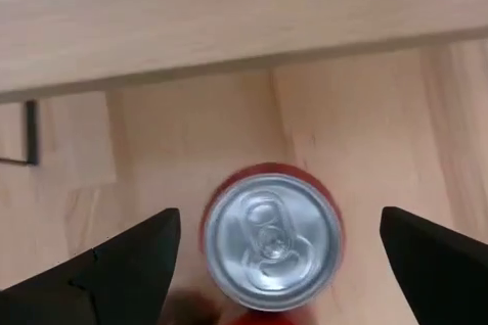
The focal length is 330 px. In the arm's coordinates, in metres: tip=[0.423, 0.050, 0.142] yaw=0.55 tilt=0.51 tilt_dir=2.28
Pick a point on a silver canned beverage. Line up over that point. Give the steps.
Silver canned beverage: pixel (291, 228)
Spot straight below the gripper: (283, 216)
Error right in the image ≈ 0.003 m
Error up in the image ≈ -0.004 m
Image right, in the arm's axes = (cos(yaw), sin(yaw)) = (cos(0.55), sin(0.55)) = (0.853, 0.523)
Image up, in the arm's axes = (-sin(yaw), cos(yaw)) = (-0.523, 0.853)
Move = error right × image right + error up × image up = 0.003 × (0.853, 0.523) + (-0.004) × (-0.523, 0.853) = (0.005, -0.002) m
Goal = tip + move = (0.423, 0.050) + (0.005, -0.002) = (0.428, 0.048) m
Length of the move = √(0.005² + (-0.002)²) = 0.005 m
Lined up already (within 0.02 m)? 0.005 < 0.02, so yes
